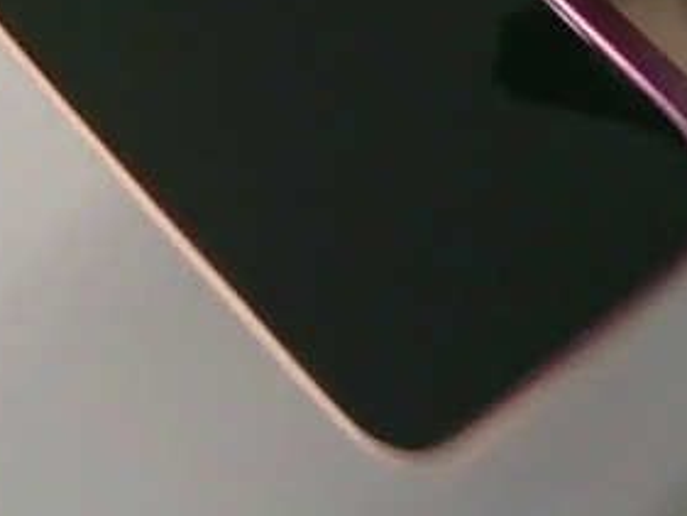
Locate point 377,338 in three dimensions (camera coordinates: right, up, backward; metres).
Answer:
(0.005, -0.011, -0.150)

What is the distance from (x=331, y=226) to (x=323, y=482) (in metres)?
0.384

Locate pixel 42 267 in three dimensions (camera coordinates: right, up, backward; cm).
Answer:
(-12.8, -0.4, -44.7)

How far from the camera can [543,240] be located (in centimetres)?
12.5

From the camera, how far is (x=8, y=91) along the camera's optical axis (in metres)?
0.425

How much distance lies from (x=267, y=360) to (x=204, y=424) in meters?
0.040

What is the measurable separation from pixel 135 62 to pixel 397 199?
0.046 metres

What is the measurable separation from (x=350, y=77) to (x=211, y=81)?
25mm

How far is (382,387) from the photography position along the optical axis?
0.154 meters

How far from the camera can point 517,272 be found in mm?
130

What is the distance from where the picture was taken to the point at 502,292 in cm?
13.3

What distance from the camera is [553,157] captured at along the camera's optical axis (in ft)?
0.388

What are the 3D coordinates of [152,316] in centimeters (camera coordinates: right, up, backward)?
(-8.4, -2.5, -46.7)

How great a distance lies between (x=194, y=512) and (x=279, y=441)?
0.050 metres

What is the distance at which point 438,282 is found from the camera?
0.138 m

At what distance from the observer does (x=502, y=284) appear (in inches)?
5.20

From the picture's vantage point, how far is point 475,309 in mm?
136

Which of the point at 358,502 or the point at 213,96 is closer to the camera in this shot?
the point at 213,96

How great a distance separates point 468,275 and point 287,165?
2.9 centimetres
